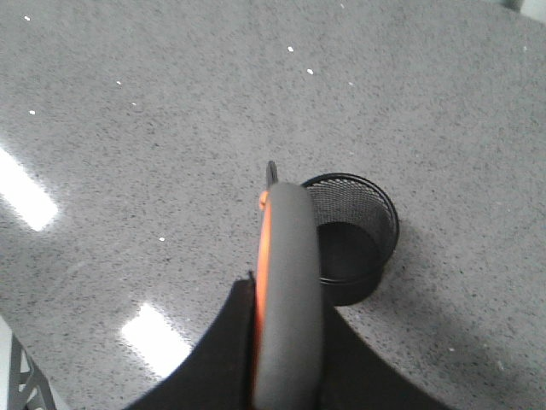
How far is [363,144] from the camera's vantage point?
17.93 inches

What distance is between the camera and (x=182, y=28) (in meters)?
0.58

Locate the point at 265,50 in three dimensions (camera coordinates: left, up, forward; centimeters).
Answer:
(1.4, 18.7, 53.8)

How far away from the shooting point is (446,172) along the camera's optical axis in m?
0.43

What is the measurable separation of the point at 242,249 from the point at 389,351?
163 mm

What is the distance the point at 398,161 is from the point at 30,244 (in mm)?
403

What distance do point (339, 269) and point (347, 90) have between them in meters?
0.22

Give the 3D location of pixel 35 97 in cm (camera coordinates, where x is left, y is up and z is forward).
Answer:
(31.6, 12.9, 55.3)

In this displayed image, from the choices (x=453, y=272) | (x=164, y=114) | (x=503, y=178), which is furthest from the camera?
(x=164, y=114)

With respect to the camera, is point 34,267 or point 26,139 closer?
point 34,267

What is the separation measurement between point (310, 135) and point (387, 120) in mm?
87

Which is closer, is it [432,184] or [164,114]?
[432,184]

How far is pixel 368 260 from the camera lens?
1.266 feet

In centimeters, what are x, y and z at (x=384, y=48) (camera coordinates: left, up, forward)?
(-13.2, 18.1, 51.4)

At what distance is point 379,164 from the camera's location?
1.450 feet

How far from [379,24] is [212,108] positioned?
0.777 feet

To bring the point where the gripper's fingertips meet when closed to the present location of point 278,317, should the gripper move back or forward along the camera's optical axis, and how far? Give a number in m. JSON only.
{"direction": "back", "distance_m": 0.043}

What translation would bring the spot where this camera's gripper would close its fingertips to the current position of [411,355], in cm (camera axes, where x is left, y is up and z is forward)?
(-11.3, -10.2, 23.8)

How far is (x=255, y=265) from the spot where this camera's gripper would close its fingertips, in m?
0.30

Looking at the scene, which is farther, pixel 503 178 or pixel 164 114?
pixel 164 114

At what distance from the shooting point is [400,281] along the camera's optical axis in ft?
1.26

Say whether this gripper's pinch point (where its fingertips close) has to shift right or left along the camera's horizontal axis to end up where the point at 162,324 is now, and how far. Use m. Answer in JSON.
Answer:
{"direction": "left", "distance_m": 0.108}

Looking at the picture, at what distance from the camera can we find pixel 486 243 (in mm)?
389

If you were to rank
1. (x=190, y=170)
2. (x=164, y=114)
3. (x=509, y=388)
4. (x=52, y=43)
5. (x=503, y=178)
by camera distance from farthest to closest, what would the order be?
(x=52, y=43) → (x=164, y=114) → (x=190, y=170) → (x=503, y=178) → (x=509, y=388)

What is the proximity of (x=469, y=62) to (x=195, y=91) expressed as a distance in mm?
326

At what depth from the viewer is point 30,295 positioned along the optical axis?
0.42 metres

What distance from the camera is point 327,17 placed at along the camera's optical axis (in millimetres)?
551
